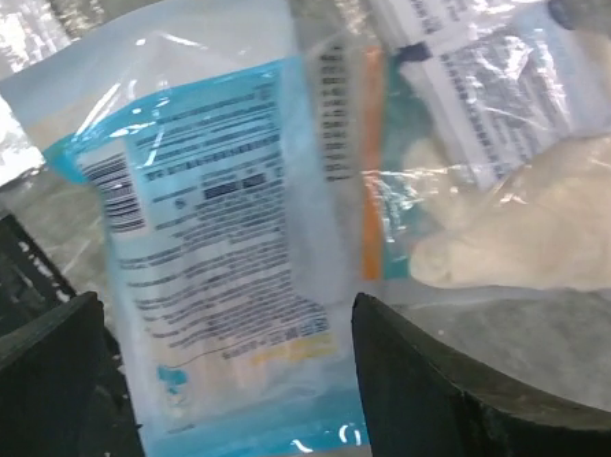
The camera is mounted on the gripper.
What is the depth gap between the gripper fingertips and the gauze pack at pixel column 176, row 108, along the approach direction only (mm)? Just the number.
61
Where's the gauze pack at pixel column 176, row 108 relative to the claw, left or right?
left
